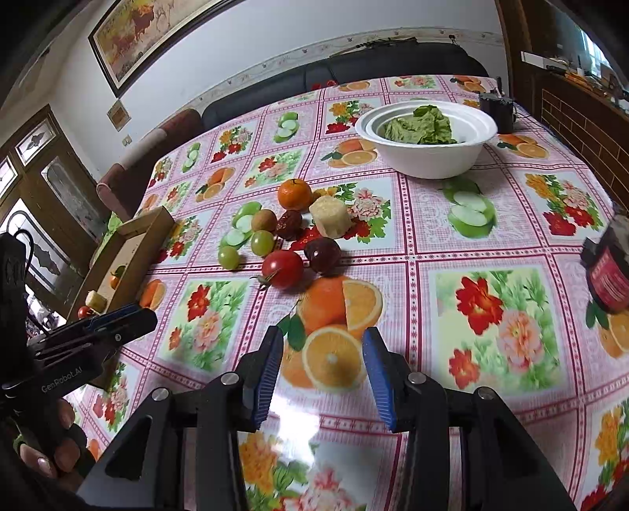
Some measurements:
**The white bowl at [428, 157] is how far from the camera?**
Close to 17.7 centimeters.

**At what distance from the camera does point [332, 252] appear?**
Roughly 18.4 centimeters from the viewpoint.

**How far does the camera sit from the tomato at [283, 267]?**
Approximately 18.3 centimeters.

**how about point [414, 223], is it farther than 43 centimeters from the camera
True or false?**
False

